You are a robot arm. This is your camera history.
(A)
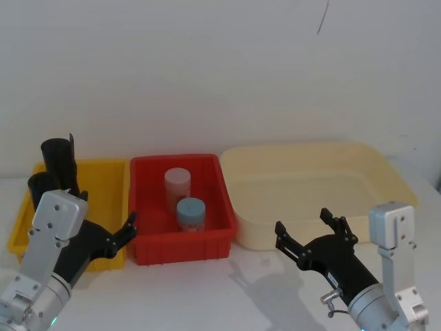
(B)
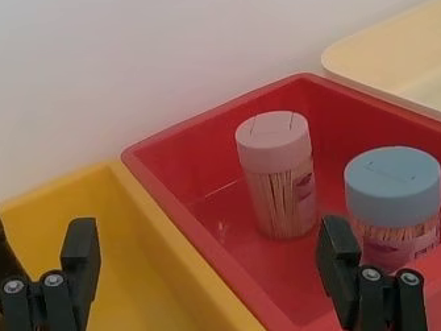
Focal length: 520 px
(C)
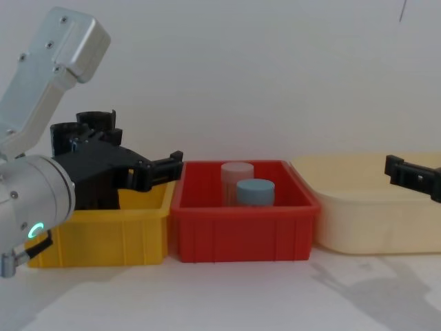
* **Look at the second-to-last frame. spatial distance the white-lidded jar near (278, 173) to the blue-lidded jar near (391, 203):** 9.7 centimeters
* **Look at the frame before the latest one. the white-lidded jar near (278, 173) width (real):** 4.7 centimeters
